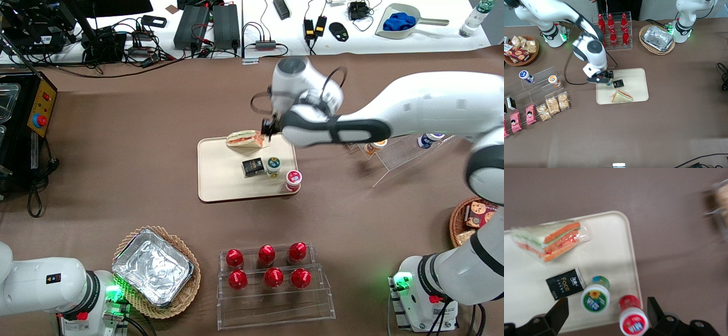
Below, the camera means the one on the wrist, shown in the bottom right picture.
(1) How far would my fingertips travel in a straight line to get to the red-lidded bottle at <633, 320>? Reply in plain English.
Solution: Straight-line range from the fingertips to the red-lidded bottle at <633, 320>: 0.132 m.
(2) How distant is the small white green-lidded gum bottle at <595, 296> from the gripper fingertips? Use a full sentence.
Solution: The Euclidean distance from the gripper fingertips to the small white green-lidded gum bottle at <595, 296> is 0.113 m.
